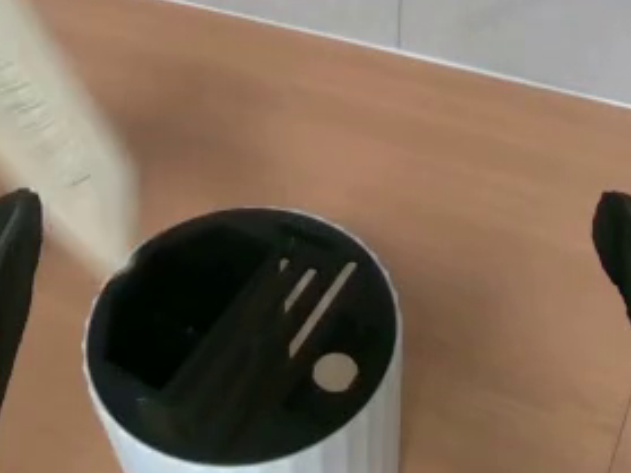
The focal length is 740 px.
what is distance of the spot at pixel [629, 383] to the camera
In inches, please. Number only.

20.9

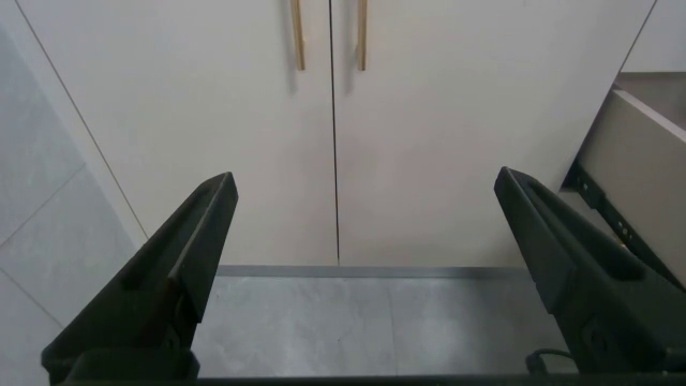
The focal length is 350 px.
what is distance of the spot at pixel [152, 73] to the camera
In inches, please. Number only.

19.0

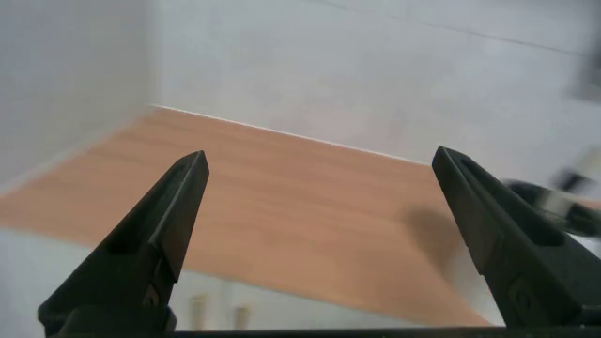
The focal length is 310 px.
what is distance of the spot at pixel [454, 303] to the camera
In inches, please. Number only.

20.0

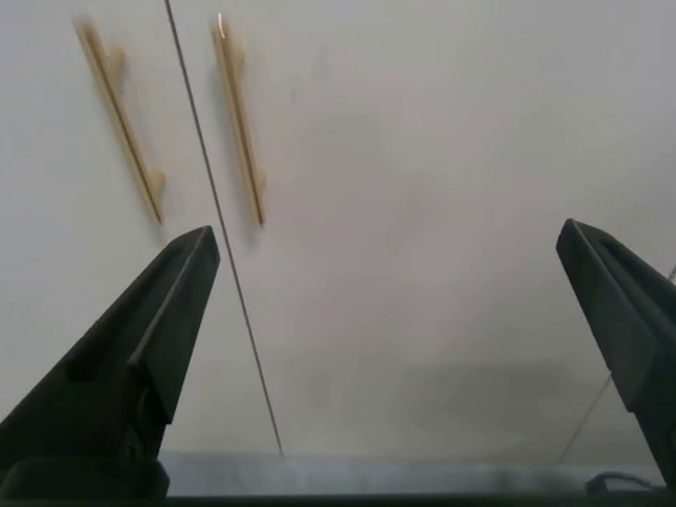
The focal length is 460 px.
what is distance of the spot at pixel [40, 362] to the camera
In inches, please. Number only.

19.9

